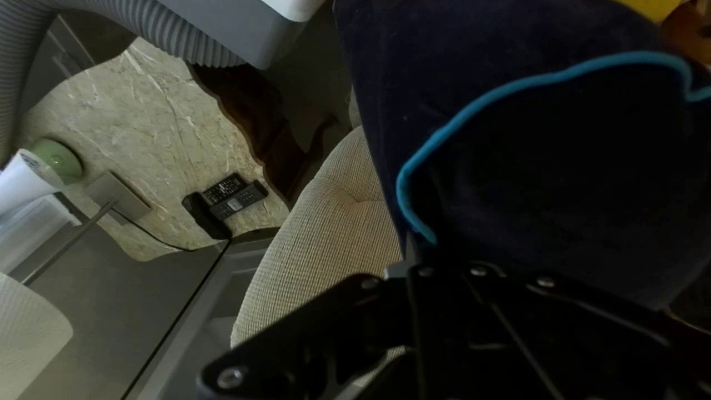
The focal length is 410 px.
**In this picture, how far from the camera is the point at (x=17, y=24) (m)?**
Estimated at 0.865 m.

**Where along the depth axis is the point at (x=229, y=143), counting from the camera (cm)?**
Approximately 99.8 cm.

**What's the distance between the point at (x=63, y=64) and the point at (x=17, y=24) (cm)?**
Straight line: 77.6 cm.

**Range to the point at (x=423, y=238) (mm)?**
It's about 156 mm away.

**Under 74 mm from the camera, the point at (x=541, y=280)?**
no

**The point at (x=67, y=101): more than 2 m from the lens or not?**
no

